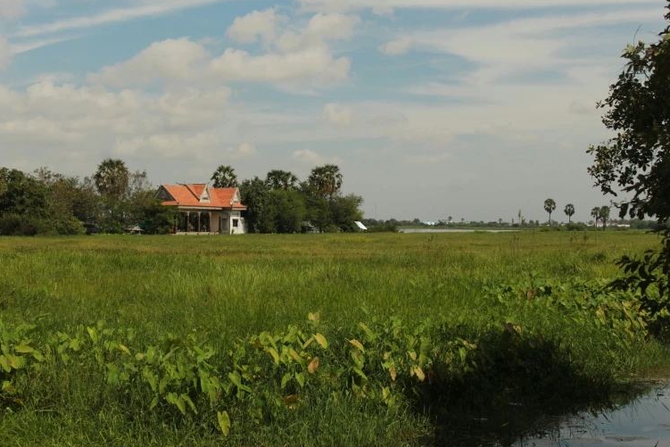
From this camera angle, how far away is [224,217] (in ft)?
208

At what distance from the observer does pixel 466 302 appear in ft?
31.4

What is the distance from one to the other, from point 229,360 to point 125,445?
4.40 feet

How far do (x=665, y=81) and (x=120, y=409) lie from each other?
4884mm

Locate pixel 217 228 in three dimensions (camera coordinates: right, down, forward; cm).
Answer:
(-1212, 55, 6285)

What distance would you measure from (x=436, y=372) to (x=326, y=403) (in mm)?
1304

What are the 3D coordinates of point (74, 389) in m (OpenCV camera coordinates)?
(-2.28, 1.45, 5.34)

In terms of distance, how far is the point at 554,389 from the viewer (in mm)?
6665

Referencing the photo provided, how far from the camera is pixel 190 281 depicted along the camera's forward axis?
37.5ft

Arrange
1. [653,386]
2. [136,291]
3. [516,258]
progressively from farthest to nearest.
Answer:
[516,258]
[136,291]
[653,386]

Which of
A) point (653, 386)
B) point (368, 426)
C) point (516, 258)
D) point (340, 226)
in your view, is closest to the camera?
point (368, 426)

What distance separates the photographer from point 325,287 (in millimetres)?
10662

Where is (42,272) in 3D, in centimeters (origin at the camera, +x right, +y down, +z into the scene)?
(-623, 105, 1302)

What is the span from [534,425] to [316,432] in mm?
2175

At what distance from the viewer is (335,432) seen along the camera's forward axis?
5016 millimetres

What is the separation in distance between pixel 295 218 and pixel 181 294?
54.9m

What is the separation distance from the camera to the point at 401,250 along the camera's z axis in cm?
2415

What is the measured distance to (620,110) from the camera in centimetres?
564

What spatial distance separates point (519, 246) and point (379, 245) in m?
6.96

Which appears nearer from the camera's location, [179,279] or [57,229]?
[179,279]

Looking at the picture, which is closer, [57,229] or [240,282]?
[240,282]

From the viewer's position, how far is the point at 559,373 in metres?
6.82

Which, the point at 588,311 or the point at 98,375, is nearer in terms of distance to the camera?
the point at 98,375
